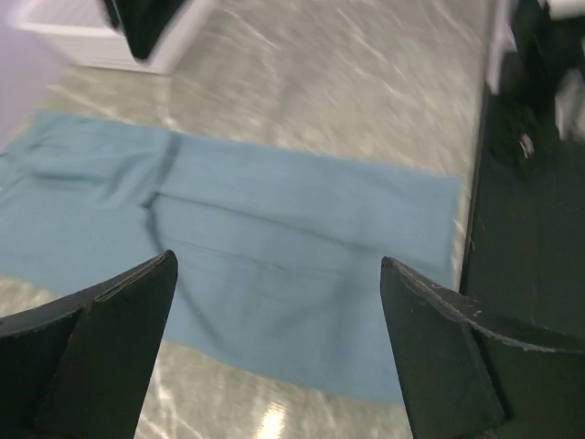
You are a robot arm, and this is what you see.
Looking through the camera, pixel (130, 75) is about 609 millimeters away.
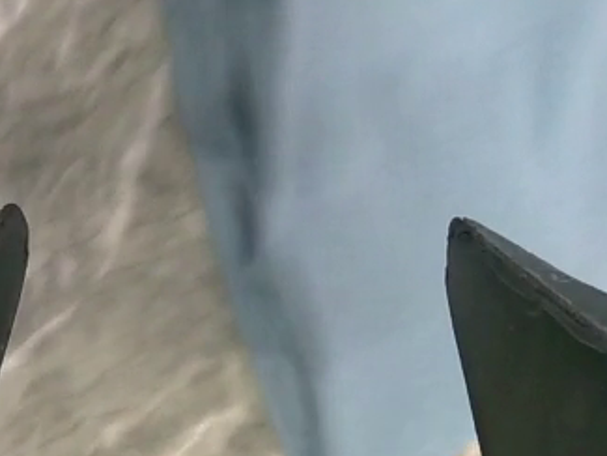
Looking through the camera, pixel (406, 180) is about 278 millimeters away.
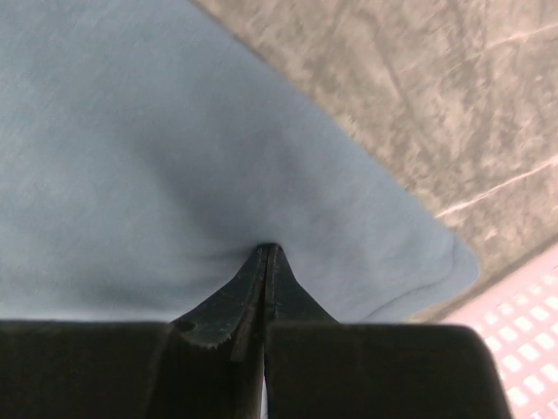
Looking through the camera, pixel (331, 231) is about 156 millimeters away.
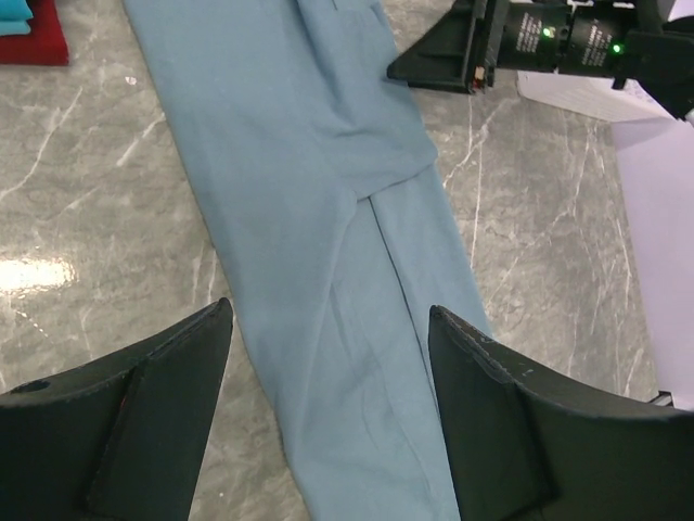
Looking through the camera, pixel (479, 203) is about 513 millimeters away.
